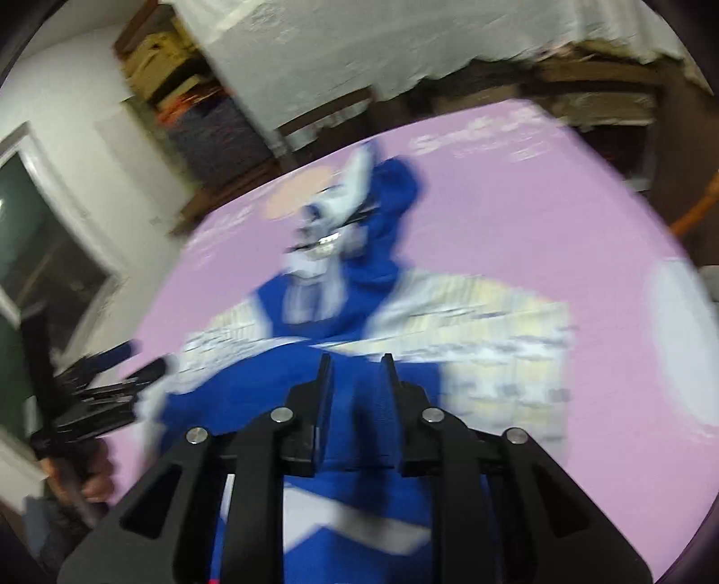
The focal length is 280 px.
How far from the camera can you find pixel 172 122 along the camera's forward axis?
3.538 feet

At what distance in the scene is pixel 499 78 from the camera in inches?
28.46

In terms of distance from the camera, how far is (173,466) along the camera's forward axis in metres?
0.050

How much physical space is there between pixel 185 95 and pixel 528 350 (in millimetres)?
1776

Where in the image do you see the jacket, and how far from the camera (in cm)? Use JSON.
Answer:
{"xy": [359, 288], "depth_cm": 22.5}

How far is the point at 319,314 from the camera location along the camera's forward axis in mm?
232

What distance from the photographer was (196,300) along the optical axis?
1.304 ft

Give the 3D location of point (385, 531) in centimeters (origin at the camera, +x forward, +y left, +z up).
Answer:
(11.1, -1.5, -13.0)

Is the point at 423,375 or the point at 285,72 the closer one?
the point at 423,375

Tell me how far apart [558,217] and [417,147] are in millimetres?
285

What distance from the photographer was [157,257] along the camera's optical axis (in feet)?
3.863

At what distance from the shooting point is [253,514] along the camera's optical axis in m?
0.041

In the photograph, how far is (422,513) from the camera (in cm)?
11.0

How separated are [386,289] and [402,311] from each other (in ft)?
0.081

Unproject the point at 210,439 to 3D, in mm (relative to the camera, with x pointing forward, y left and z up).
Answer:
(63, 41, -41)

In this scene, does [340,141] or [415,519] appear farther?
[340,141]

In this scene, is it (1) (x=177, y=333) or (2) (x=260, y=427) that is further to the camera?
(1) (x=177, y=333)

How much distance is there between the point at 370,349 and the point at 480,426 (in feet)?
0.309
